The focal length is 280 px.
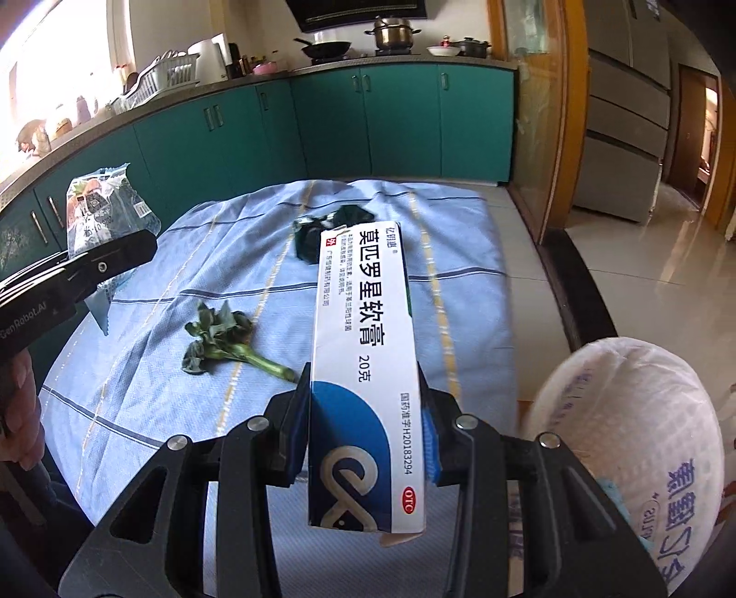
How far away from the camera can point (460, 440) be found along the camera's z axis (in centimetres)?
7.3

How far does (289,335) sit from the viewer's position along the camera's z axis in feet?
0.724

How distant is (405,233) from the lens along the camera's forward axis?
30.3cm

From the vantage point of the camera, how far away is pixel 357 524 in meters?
0.072

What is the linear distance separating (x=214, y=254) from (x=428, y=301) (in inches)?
10.86

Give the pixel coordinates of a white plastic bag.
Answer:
(640, 423)

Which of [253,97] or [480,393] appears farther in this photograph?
[253,97]

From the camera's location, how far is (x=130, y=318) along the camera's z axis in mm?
264

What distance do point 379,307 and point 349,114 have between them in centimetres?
168.4

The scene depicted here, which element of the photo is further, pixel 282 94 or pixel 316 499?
pixel 282 94

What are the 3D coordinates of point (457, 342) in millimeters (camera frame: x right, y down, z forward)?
(68, 32, 200)

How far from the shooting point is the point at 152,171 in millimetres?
635

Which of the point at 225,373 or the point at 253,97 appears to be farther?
the point at 253,97

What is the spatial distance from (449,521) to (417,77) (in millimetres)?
1705

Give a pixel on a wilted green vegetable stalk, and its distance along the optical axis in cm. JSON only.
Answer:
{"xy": [226, 343], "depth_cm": 20.6}

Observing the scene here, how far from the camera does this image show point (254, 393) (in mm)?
185

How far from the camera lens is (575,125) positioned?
780 mm

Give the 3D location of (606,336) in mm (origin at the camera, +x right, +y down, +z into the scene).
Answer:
(823, 127, 697)

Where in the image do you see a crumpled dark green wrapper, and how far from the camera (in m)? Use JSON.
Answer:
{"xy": [308, 242], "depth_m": 0.248}

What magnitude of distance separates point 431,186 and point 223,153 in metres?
0.970
